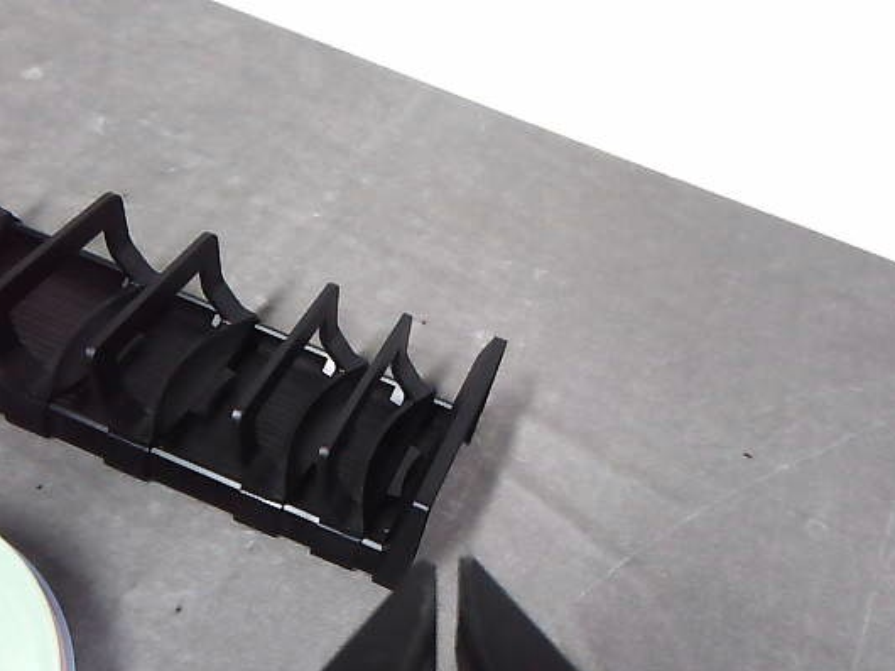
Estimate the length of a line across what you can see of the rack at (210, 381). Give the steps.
Real size ≈ 12.9 cm
Edge pixels: (113, 468), (203, 234)
Size in the image = √((203 - 113)² + (468 - 234)²) = 251 px
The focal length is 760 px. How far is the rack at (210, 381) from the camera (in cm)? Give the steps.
Depth = focal length × real size / size in the image = 760 × 12.9 / 251 = 39.1 cm
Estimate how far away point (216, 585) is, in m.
0.36
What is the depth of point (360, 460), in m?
0.39
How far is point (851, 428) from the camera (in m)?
0.52
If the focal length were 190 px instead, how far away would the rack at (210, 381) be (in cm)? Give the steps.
Depth = focal length × real size / size in the image = 190 × 12.9 / 251 = 9.8 cm
